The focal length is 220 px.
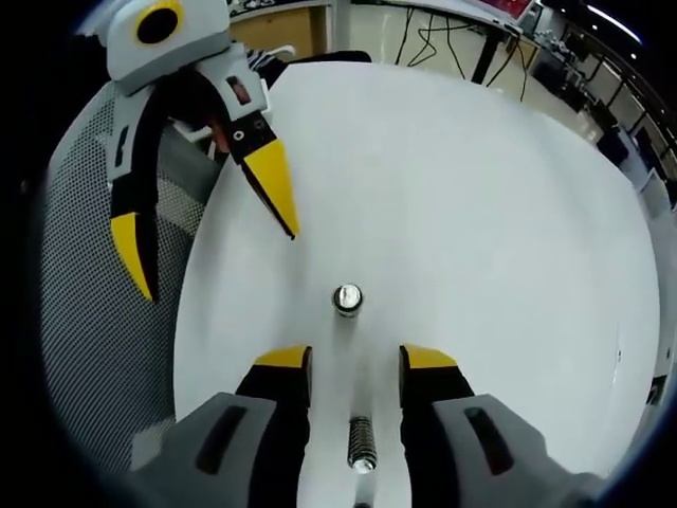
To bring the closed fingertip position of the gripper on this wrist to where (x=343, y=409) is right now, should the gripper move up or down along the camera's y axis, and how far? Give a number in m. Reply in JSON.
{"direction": "down", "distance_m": 0.048}

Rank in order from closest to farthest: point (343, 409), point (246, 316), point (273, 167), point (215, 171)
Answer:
point (273, 167) < point (343, 409) < point (246, 316) < point (215, 171)

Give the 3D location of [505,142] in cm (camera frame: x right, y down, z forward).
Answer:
(21.8, -15.1, 22.2)

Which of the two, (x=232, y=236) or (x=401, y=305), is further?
(x=232, y=236)

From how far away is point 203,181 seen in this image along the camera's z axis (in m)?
0.200

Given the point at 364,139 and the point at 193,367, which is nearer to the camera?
the point at 193,367

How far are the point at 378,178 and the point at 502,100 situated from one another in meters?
0.351

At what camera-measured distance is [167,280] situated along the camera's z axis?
0.575 feet

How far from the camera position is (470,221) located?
0.179 metres

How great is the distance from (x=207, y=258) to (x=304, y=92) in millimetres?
255

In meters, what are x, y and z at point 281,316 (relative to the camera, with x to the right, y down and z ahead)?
(-0.047, 0.047, 0.155)

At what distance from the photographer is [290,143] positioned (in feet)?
0.710

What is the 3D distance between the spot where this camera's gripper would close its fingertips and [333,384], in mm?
35

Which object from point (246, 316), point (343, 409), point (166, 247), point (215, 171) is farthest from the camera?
point (215, 171)

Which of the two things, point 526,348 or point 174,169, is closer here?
point 526,348

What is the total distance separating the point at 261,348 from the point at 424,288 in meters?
0.130

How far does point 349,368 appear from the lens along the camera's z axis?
141mm

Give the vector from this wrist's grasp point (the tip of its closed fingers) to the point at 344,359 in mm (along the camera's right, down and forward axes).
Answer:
(-5, 13, 18)

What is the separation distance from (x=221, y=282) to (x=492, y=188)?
0.902 ft

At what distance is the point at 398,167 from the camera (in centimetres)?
20.0

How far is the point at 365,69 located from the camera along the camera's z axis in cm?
28.1

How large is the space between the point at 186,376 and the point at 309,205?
7.47 inches

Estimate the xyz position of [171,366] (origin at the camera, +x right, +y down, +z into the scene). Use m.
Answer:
(-0.178, 0.117, 0.154)

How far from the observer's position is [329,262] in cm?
16.9

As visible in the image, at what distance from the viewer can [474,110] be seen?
24.5cm

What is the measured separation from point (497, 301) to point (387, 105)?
25.5cm

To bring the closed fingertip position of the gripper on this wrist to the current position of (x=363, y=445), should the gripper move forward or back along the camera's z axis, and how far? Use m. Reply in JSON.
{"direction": "back", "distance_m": 0.036}
